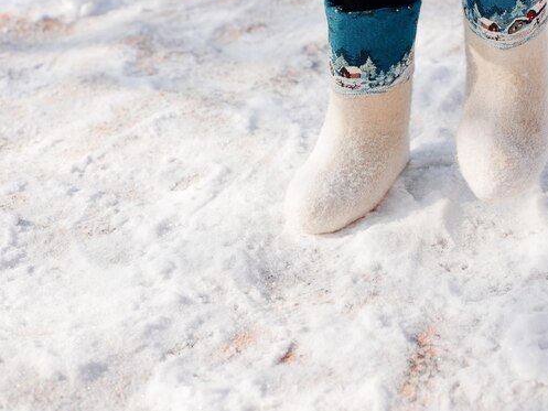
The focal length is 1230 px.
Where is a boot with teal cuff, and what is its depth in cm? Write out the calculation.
Pixel: (358, 119)
Endpoints: (328, 231), (389, 9)
Size in the image = sqrt((389 - 328)^2 + (231 - 9)^2) = 230 px
Physical size: about 33.5 cm
Depth = focal length * physical size / size in the image = 1230 * 33.5 / 230 = 179.2 cm
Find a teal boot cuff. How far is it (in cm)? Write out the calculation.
Pixel: (371, 46)
Endpoints: (332, 75), (420, 6)
Size in the image = sqrt((420 - 332)^2 + (75 - 6)^2) = 112 px
Physical size: about 15.8 cm
Depth = focal length * physical size / size in the image = 1230 * 15.8 / 112 = 173.5 cm
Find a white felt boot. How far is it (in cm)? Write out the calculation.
Pixel: (505, 116)
Endpoints: (496, 197), (509, 50)
Size in the image = sqrt((509 - 496)^2 + (197 - 50)^2) = 148 px
Physical size: about 20.9 cm
Depth = focal length * physical size / size in the image = 1230 * 20.9 / 148 = 173.7 cm
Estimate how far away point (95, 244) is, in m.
1.81
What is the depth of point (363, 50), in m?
1.72
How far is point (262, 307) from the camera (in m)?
1.66
